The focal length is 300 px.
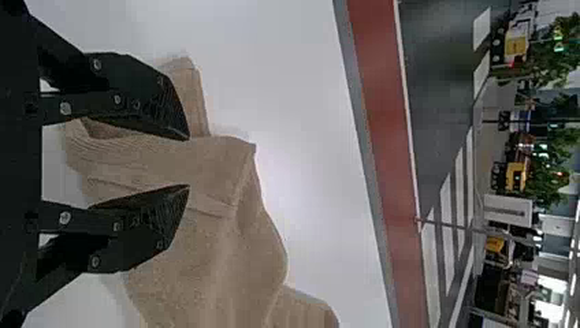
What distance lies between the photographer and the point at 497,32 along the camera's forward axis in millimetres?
7430

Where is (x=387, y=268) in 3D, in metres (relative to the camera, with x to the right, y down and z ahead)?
(0.984, 1.067, 2.973)

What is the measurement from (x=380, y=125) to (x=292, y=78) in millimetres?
2298

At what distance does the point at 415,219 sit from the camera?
3.497 meters

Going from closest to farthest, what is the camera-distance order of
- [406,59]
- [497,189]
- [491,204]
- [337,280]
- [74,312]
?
[74,312], [337,280], [406,59], [491,204], [497,189]

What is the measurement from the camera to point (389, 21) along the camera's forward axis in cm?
257.9

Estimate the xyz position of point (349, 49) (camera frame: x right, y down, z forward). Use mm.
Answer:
(420, -800, 2089)

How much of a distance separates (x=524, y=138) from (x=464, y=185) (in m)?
6.438

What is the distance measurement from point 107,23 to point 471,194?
7.285 meters

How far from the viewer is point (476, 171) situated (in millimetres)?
6596

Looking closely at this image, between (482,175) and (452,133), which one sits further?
(482,175)

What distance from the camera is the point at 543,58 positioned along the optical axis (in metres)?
6.847

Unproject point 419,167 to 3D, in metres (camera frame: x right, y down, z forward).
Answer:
(1.548, 0.055, 3.541)

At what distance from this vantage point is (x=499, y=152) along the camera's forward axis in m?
8.957

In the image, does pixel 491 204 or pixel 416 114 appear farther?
pixel 491 204

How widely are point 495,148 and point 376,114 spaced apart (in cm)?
779.8

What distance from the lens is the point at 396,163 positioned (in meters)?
2.924

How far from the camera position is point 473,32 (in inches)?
219.22

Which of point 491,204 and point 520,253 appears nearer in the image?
point 491,204

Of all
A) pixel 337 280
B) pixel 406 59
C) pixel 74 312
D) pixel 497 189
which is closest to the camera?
pixel 74 312

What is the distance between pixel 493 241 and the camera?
310.87 inches

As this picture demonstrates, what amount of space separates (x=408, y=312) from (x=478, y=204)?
4481 mm

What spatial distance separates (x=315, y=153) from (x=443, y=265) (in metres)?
5.367
